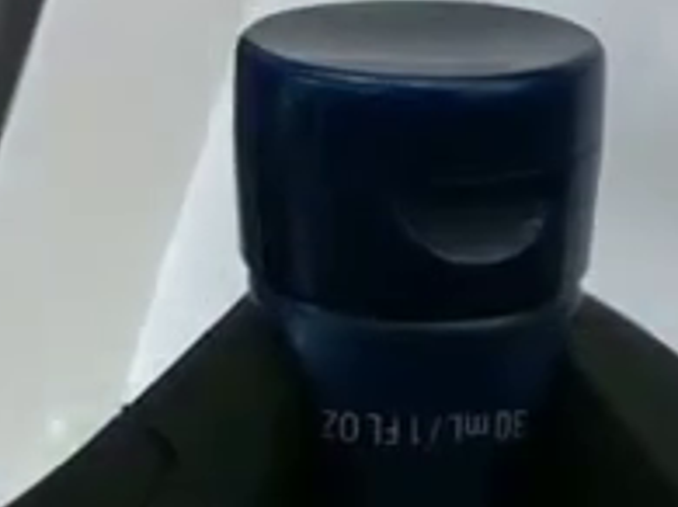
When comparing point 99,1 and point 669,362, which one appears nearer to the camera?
point 669,362

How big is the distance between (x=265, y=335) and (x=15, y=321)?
0.112 m

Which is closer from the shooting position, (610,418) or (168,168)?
(610,418)

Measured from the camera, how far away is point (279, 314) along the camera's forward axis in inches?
3.42

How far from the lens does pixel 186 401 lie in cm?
7.8

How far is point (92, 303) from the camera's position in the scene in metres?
0.208

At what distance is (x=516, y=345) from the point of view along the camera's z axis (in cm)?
8.4

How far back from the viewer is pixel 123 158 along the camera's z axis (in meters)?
0.200

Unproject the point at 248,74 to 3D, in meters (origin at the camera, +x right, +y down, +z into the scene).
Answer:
(-0.007, -0.013, 0.085)

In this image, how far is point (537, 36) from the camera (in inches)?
3.45

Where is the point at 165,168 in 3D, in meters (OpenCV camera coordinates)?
(-0.032, -0.016, 0.212)

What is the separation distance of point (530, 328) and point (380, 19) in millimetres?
29

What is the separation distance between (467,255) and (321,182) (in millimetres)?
11

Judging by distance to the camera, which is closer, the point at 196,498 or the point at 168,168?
the point at 196,498

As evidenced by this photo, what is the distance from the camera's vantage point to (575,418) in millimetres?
82

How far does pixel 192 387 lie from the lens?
8.1 cm

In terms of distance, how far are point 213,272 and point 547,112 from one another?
5.73 inches
